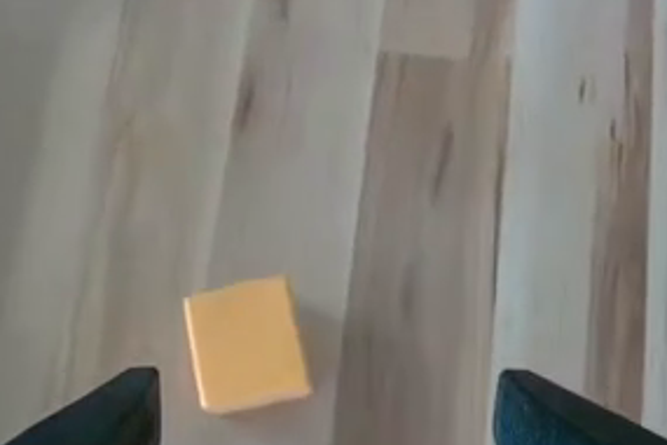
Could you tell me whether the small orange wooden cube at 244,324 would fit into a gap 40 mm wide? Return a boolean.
true
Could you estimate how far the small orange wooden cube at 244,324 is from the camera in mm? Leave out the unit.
199
